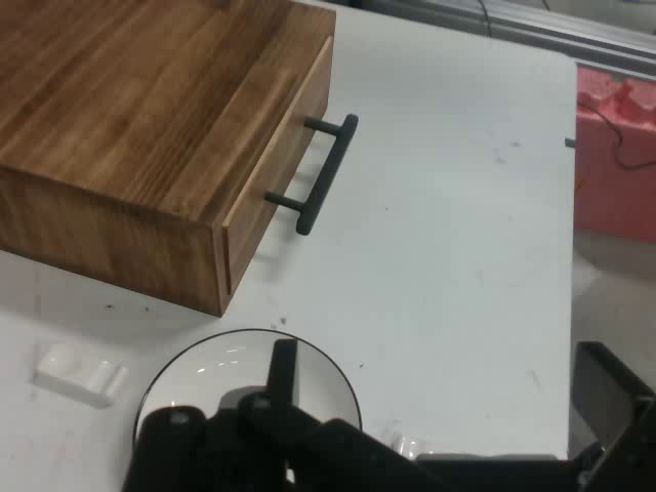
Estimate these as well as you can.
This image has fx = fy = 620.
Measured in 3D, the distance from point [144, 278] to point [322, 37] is 0.33 metres.
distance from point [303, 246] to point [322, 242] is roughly 0.02 metres
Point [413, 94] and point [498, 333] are 0.38 metres apart.
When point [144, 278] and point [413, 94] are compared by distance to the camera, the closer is point [144, 278].
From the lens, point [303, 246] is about 0.67 metres away.
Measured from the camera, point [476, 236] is 0.70 metres away.
